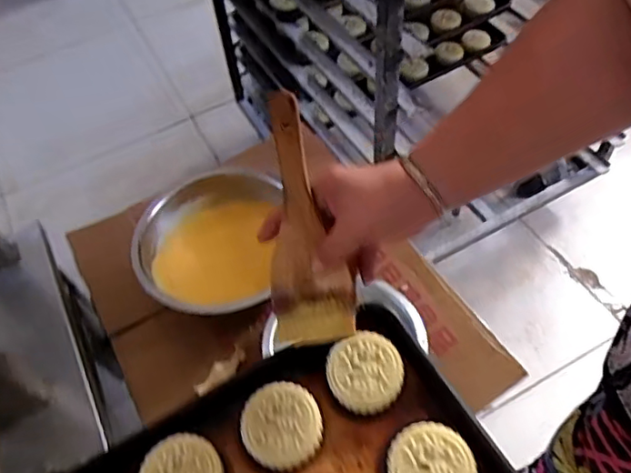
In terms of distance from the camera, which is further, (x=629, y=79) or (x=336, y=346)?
(x=336, y=346)

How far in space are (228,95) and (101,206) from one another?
529 millimetres

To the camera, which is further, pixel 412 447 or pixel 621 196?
pixel 621 196

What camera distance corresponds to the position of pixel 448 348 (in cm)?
69.4

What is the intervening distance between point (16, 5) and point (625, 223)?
2.165 metres

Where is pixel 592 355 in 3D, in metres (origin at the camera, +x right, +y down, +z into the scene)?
(0.606, 0.260, 1.244)

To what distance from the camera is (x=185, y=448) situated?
0.504 meters

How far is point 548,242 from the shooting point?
4.597ft

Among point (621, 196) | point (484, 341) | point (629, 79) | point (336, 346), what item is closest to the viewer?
point (629, 79)

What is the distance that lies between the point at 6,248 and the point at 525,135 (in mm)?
612

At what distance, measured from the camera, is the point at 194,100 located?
72.02 inches

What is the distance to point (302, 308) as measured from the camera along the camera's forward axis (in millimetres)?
503

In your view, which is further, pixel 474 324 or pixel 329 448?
pixel 474 324

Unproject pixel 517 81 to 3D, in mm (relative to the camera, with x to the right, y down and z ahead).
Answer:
(144, -110, 404)

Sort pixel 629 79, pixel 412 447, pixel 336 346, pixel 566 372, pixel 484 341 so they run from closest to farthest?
pixel 629 79 → pixel 412 447 → pixel 336 346 → pixel 484 341 → pixel 566 372

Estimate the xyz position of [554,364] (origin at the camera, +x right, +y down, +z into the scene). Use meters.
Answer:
(0.525, 0.281, 1.250)

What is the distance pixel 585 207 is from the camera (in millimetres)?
1405

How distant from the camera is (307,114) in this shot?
1288 millimetres

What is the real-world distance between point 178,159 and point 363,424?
4.271ft

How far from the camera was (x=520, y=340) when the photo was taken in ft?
4.263

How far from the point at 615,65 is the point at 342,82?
65.9cm

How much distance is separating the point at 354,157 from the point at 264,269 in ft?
1.264

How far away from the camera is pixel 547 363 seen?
1.253 meters
